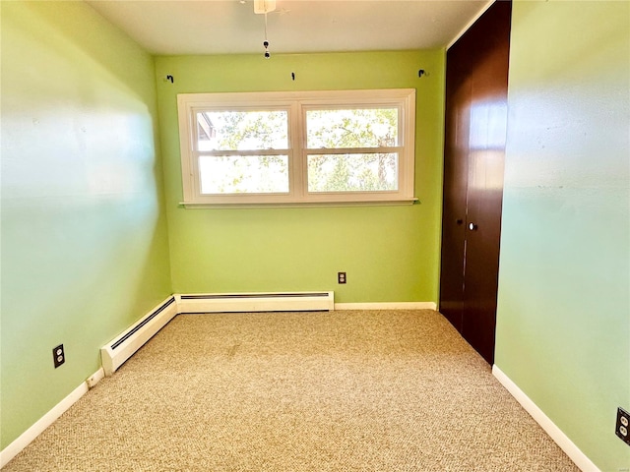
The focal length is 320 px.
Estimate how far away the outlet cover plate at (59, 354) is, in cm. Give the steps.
Edges: (57, 345), (60, 366)
Physical size ≈ 11.6 cm
Size in pixels = √((60 - 57)² + (366 - 345)²) = 21 px
Distance from the camera = focal length · physical size / size in pixels = 320 · 11.6 / 21 = 176.8 cm
